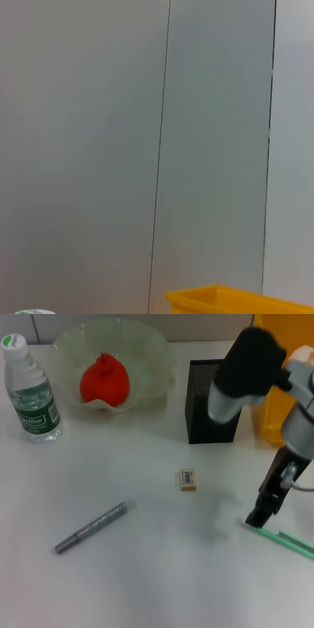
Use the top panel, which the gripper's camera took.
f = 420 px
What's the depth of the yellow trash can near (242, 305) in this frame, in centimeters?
70.2 cm

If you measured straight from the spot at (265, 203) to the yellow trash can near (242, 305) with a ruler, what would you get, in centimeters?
36.2 cm

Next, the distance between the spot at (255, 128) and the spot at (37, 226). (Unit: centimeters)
60.7 cm

